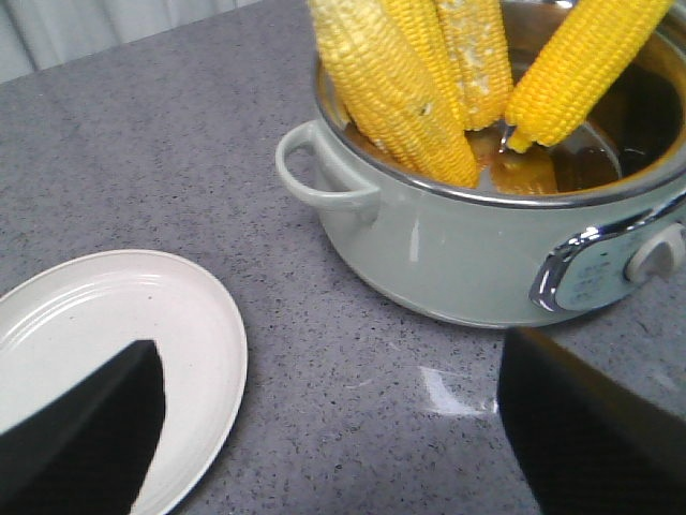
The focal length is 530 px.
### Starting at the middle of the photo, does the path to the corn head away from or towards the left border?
Away from

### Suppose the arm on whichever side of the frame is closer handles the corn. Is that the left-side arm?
No

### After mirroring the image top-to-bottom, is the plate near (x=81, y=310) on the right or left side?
Left

